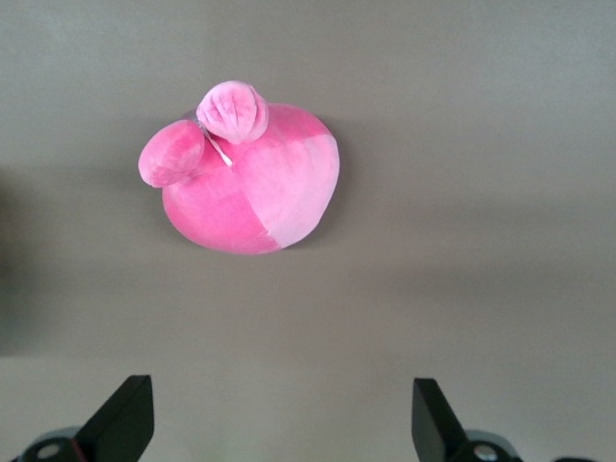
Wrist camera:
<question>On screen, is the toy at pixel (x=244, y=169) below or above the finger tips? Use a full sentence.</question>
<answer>In the image, the toy at pixel (x=244, y=169) is above the finger tips.</answer>
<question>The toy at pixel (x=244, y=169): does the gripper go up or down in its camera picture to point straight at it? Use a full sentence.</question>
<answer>In my own camera frame, to point at the toy at pixel (x=244, y=169) I have to go up.</answer>
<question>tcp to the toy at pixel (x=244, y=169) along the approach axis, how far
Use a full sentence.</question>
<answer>Along where the gripper points, the separation between its tips and the toy at pixel (x=244, y=169) is 224 millimetres.</answer>
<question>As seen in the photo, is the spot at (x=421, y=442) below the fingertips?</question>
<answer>Yes.</answer>
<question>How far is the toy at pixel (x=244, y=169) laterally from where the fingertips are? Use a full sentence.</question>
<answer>The sideways correction needed to align the end effector with the toy at pixel (x=244, y=169) is 49 millimetres to the left.</answer>
